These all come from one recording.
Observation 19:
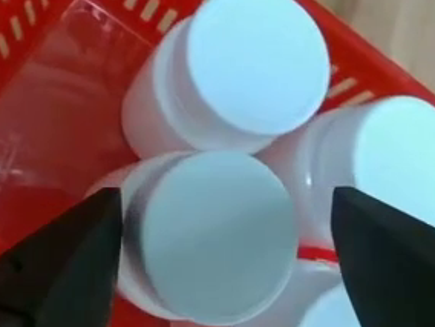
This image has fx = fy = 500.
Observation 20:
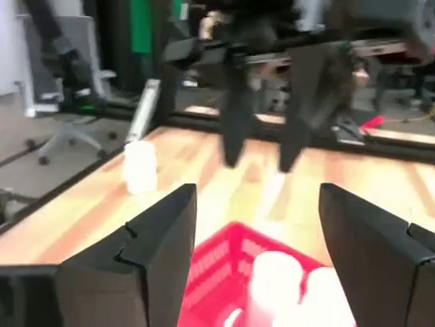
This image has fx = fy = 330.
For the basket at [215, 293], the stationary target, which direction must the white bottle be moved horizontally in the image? Right
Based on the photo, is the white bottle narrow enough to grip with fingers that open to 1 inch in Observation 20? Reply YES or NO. NO
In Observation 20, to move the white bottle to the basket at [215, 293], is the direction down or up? Down
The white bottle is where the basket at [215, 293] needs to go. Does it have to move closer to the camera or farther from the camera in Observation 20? Farther
